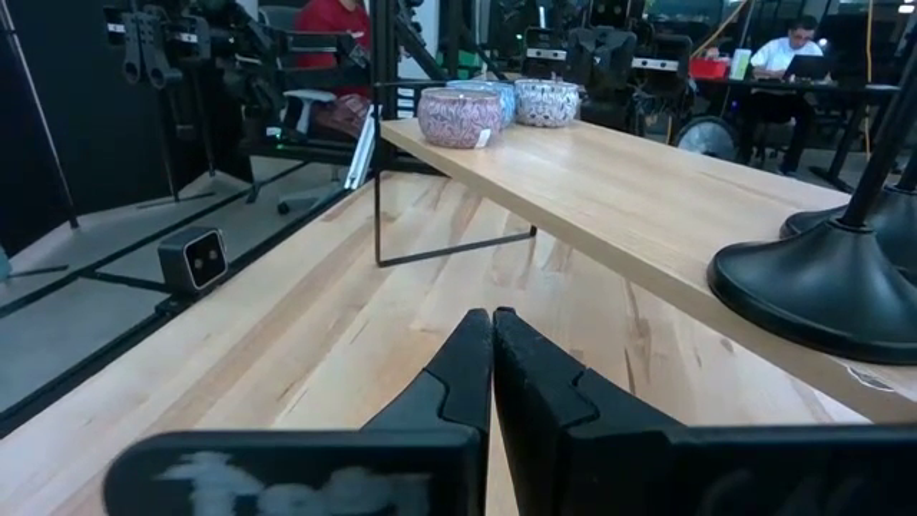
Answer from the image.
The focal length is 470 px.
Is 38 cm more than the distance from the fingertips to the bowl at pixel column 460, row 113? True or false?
true
